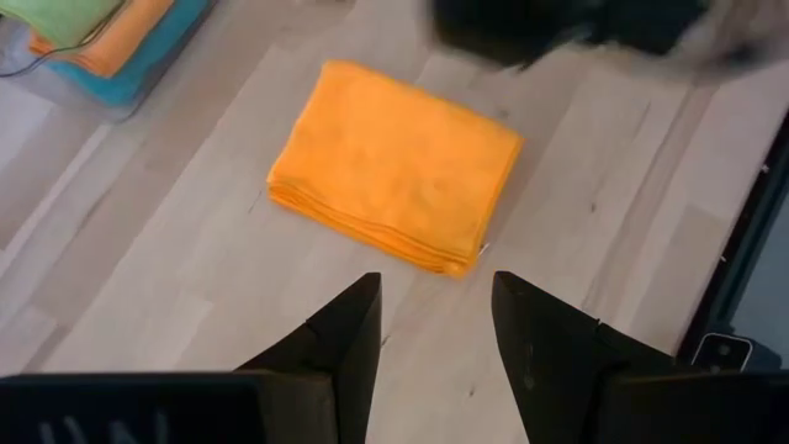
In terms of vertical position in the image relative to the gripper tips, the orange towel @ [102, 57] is further up.
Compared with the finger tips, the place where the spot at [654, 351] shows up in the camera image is lower.
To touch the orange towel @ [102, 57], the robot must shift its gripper 10 inches left, 3 inches up and 10 inches forward.
